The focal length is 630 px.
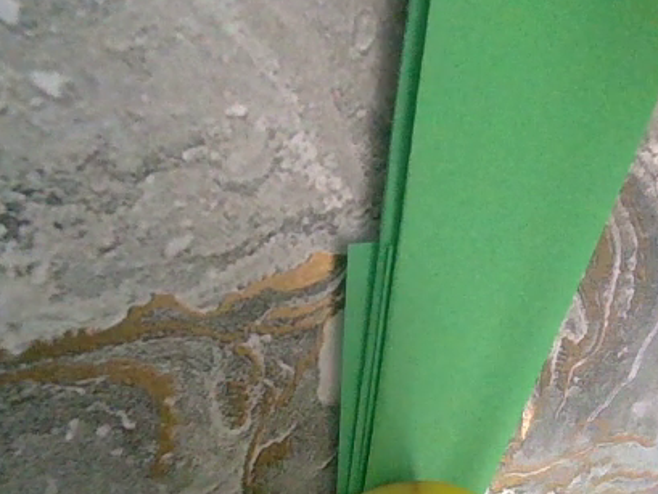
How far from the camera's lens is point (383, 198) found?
0.257 feet

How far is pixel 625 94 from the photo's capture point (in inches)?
3.68

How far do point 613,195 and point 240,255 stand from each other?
62 mm

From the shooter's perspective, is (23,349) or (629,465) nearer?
(23,349)

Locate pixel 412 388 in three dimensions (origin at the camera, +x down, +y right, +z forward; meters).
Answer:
(0.020, 0.012, 0.087)

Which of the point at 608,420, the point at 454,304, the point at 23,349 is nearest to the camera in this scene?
the point at 23,349

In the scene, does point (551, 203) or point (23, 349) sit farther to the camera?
point (551, 203)

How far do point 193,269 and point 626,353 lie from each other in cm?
8.0

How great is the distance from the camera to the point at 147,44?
0.209ft

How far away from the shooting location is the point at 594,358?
0.341 ft

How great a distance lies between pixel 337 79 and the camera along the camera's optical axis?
0.240 feet

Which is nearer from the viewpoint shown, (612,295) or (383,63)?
(383,63)

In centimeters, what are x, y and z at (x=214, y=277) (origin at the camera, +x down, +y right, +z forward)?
(0.3, -1.2, 7.1)

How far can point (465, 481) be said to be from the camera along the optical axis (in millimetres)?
95

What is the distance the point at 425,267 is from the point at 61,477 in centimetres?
4.8

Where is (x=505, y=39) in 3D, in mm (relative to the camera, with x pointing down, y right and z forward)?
(-27, 23, 81)

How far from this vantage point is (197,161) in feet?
0.223

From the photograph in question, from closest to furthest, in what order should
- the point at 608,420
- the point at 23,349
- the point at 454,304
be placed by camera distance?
1. the point at 23,349
2. the point at 454,304
3. the point at 608,420

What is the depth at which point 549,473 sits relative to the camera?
10.5 centimetres

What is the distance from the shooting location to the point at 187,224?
0.069 m

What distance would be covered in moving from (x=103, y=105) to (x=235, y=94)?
0.013m

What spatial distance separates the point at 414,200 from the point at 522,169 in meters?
0.018
